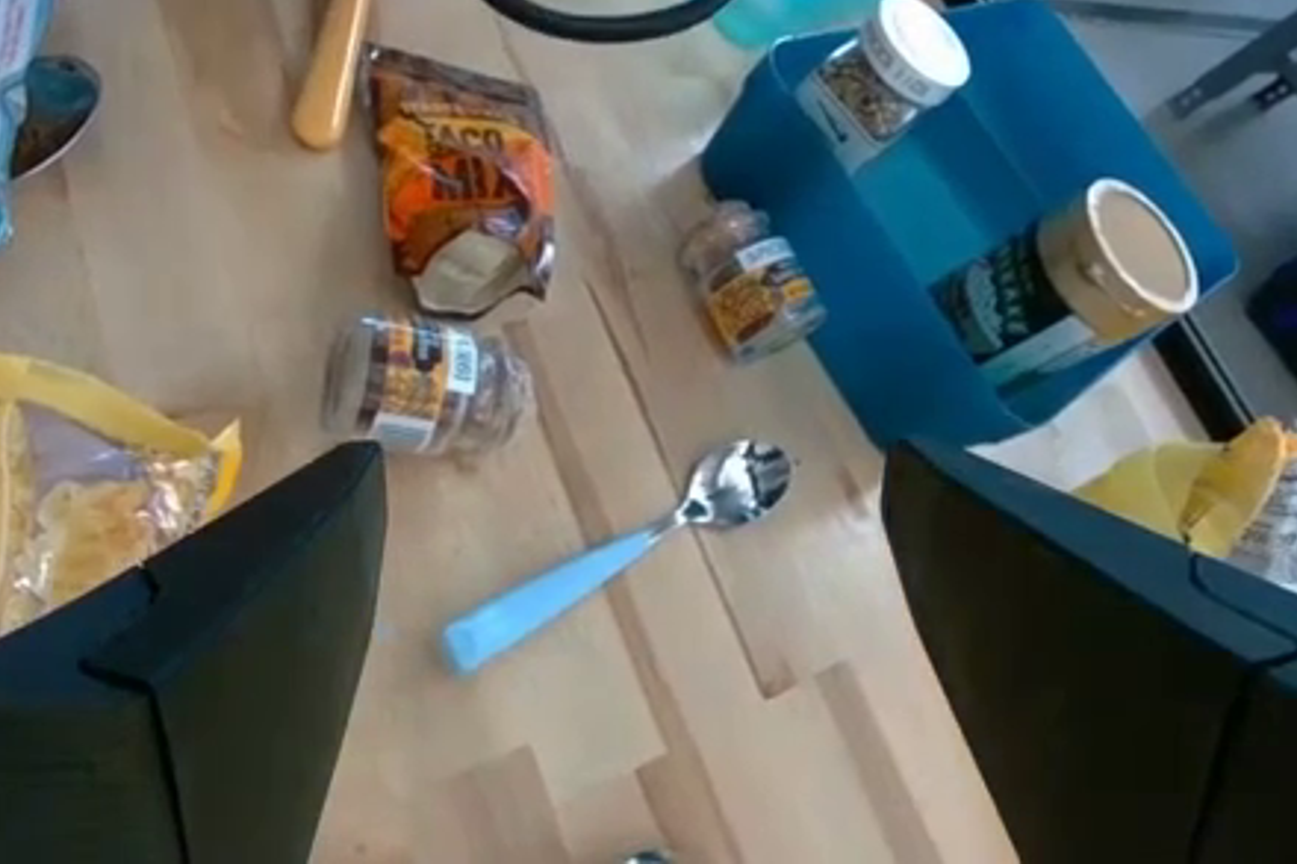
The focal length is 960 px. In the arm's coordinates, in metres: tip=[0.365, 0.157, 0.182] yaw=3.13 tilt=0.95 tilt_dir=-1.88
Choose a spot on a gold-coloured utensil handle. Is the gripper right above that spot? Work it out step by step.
Gold-coloured utensil handle: pixel (319, 116)
Where the gripper would land: (340, 727)
Offset right in the image ≈ -0.034 m
Offset up in the image ≈ 0.206 m
Image right, in the arm's axes = (cos(yaw), sin(yaw)) = (cos(3.13), sin(3.13)) = (-1.000, 0.012)
Image up, in the arm's axes = (-sin(yaw), cos(yaw)) = (-0.012, -1.000)
Move = offset right · image right + offset up · image up = -0.034 · (-1.000, 0.012) + 0.206 · (-0.012, -1.000) = (0.032, -0.206) m
New position = tip + move = (0.365, 0.157) + (0.032, -0.206) = (0.397, -0.049) m
Distance to move = √(0.032² + (-0.206)²) = 0.208 m
Lined up (within 0.02 m)? 0.208 ≥ 0.02, so no
